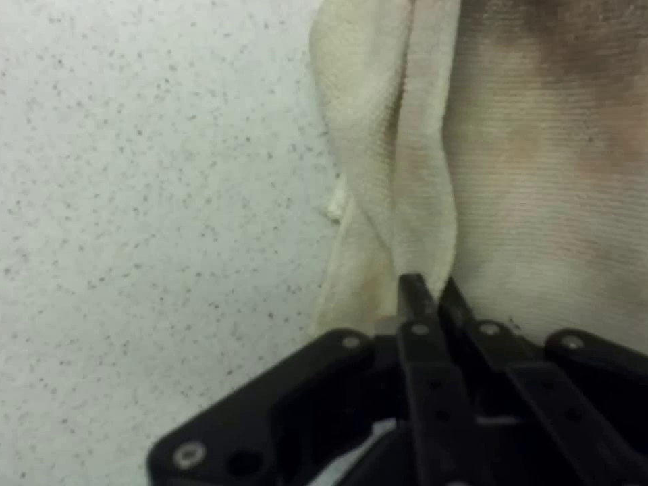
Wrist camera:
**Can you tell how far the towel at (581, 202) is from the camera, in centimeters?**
About 15.9 cm

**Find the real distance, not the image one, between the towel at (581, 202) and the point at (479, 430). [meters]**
About 0.103 m

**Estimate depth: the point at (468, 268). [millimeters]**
About 176 mm

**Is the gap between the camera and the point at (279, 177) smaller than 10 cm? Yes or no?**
No

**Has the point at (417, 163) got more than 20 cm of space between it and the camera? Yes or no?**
No

